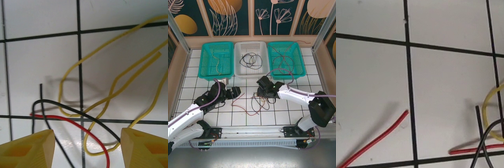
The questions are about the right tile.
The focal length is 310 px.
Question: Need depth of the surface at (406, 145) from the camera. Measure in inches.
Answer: 10 in.

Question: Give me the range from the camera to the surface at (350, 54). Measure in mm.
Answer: That's 246 mm.

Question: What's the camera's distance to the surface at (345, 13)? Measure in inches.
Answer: The camera is 10 in from the surface at (345, 13).

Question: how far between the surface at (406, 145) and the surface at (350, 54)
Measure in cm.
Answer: I get 8 cm.

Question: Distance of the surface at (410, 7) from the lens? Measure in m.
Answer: The camera is 0.28 m from the surface at (410, 7).

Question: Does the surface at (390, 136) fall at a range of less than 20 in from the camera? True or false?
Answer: true

